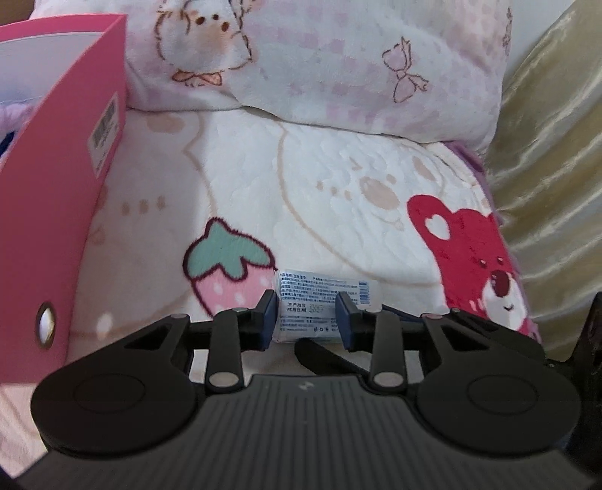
<question>How far does the spot at (235, 167) lie from the point of view of this shot? No need to be exact.</question>
<answer>22 cm</answer>
<question>hey which is further back, the small white-and-blue wipes pack at (307, 307) or the spot at (358, 102)</question>
<answer>The spot at (358, 102)</answer>
<question>In terms of distance to the camera, which is greater: the spot at (287, 204) or the spot at (174, 297)?</question>
<answer>The spot at (287, 204)</answer>
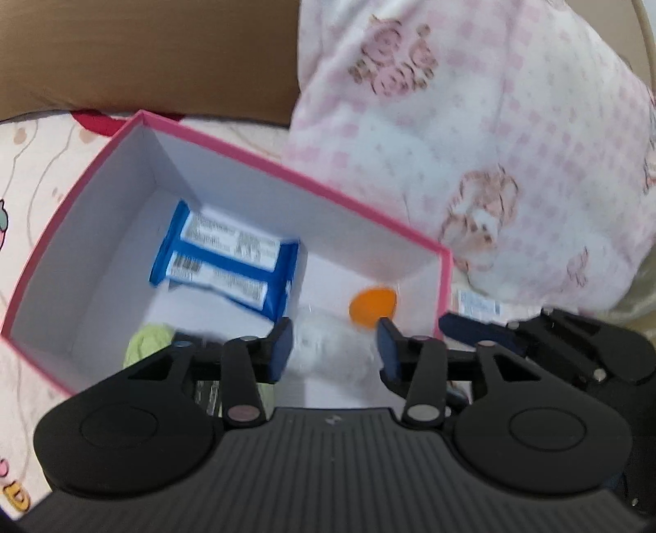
<question>How far does the orange sponge at (373, 303) lie from the point of view of this shot? No need to be exact.</question>
<answer>28 cm</answer>
<question>hey which is further back, the pink box at (286, 176) or the blue wipes pack at (230, 254)</question>
<answer>The blue wipes pack</answer>
<question>In terms of distance to the camera, which is greater: the spot at (266, 180) or the spot at (229, 458)?</question>
<answer>The spot at (266, 180)</answer>
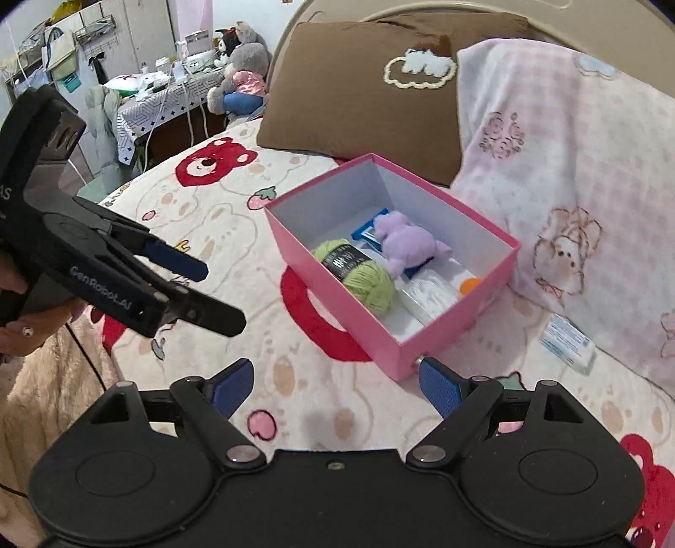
<question>How far does the brown pillow at (359, 84) lie from the point of view of this shot? No need to be exact.</question>
<answer>54 cm</answer>
<question>hey which is further back, the pink checked pillow at (569, 168) or the cluttered side table at (168, 105)</question>
<answer>The cluttered side table</answer>
<question>In terms of distance to the camera, which is greater: the spot at (279, 538) or the spot at (333, 30)?</question>
<answer>The spot at (333, 30)</answer>
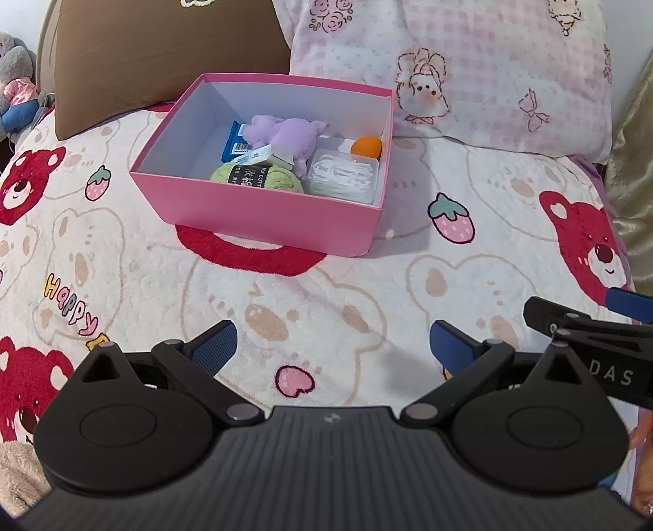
<question>How far does the green yarn ball at (257, 177) lie from the point of view of this shot? No need to be exact.</question>
<answer>32 cm</answer>
<question>hey which is further back, the purple plush toy at (289, 134) or the open pink box at (261, 216)</question>
<answer>The purple plush toy</answer>
<question>In terms of distance to the camera, which is greater: the small white carton at (269, 157) or the orange ball at (367, 146)?</question>
<answer>The orange ball</answer>
